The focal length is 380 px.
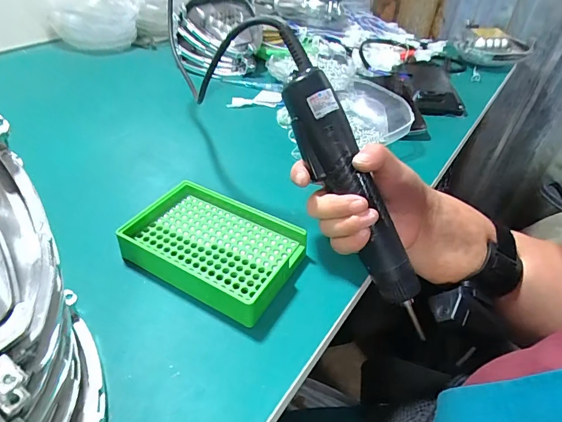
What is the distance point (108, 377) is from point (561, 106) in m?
0.991

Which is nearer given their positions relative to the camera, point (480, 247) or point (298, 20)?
point (480, 247)

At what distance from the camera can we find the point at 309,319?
0.957ft

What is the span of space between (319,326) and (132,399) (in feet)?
0.449

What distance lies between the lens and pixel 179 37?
0.661 meters

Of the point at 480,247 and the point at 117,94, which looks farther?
the point at 117,94

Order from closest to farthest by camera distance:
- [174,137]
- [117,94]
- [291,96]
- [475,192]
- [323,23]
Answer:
[291,96]
[174,137]
[117,94]
[323,23]
[475,192]

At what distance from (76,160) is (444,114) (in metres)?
0.516

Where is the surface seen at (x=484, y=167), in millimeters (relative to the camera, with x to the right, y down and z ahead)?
(523, -111, 966)

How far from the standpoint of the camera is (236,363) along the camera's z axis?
10.32 inches

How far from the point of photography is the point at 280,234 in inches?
13.32

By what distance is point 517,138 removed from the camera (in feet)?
3.043

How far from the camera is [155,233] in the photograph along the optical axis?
0.334 meters

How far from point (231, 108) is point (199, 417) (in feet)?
1.438

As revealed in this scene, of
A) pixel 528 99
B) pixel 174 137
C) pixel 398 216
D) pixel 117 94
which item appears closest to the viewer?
pixel 398 216

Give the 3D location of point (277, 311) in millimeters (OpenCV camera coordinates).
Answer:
(-2, 79, 295)

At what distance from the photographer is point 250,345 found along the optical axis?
27.2cm

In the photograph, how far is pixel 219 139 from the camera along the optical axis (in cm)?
49.6

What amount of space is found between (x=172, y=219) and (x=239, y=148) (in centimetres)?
17.2

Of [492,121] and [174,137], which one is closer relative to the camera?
[174,137]

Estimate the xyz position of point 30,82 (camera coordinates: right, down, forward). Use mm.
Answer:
(-412, -211, 618)

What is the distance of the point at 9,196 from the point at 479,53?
79.7 cm

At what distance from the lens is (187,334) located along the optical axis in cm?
27.7
